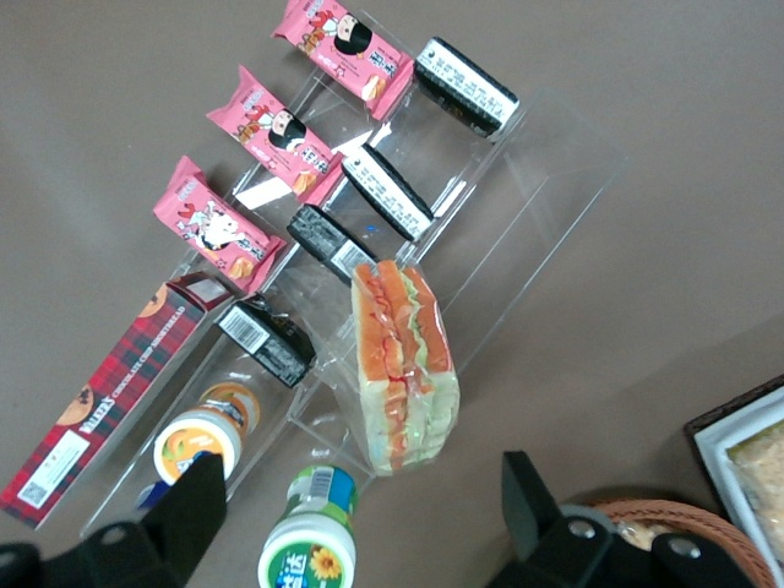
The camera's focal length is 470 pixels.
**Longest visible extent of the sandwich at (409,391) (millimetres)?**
129 mm

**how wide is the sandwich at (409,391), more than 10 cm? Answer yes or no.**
no

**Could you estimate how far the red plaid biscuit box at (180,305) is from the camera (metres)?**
0.361 m

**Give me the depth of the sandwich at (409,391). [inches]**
9.0 in

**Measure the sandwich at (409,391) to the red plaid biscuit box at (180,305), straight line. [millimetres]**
221 mm

